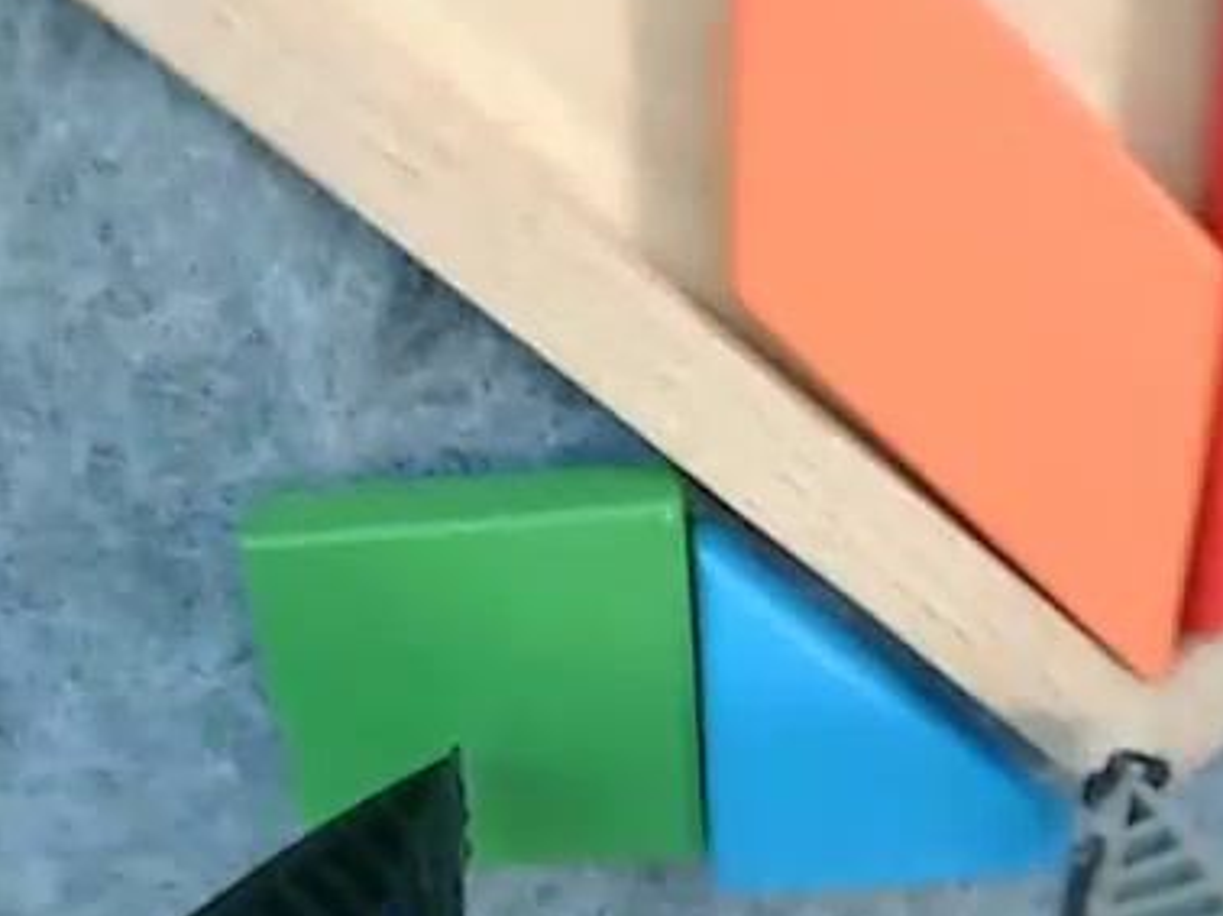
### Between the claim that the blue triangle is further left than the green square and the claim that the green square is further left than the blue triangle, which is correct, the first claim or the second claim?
the second claim

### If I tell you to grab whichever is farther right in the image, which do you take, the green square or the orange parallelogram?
the orange parallelogram

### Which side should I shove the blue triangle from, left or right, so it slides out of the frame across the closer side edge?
left

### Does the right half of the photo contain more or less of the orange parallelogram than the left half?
more

